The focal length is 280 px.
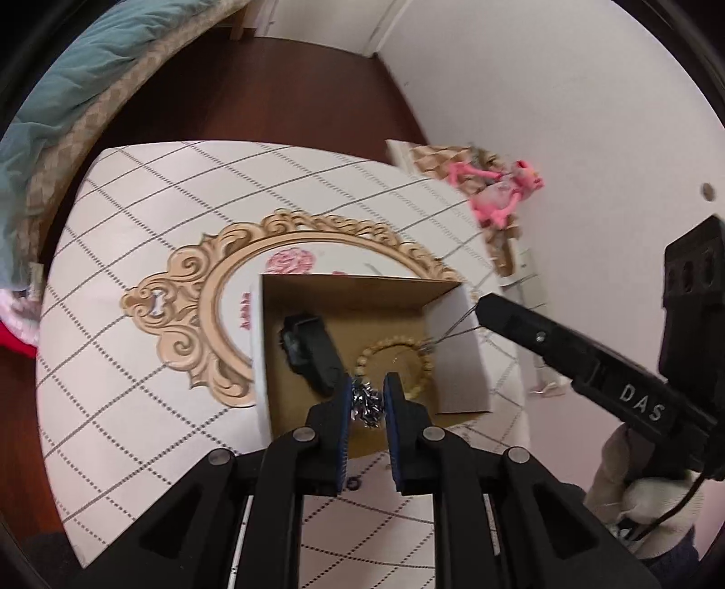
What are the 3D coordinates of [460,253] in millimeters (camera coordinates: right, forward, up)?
(129, 359, 74)

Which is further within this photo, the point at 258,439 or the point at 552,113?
the point at 552,113

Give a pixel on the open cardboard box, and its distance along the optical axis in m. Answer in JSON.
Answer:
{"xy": [458, 363], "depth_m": 0.244}

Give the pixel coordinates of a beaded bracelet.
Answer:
(393,363)

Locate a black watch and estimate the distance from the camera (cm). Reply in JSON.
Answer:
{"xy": [308, 354], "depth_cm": 18.7}

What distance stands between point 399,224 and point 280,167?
0.524 feet

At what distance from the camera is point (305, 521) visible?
17.9 centimetres

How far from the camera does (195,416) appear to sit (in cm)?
17.6

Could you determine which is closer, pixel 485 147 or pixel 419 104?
pixel 485 147

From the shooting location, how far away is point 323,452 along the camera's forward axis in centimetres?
7.5

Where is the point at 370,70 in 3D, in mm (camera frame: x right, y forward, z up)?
(36, 1444, 1703)

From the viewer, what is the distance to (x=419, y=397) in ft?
0.848

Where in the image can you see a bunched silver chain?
[366, 404]

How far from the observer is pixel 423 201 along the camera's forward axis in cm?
36.5

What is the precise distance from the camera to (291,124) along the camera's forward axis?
0.933 m

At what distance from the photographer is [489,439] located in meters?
0.281

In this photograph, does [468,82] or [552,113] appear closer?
[552,113]

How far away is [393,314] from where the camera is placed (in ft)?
0.913

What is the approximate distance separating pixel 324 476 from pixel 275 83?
1568 millimetres

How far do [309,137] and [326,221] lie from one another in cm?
90.1

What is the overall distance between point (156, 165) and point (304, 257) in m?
0.218
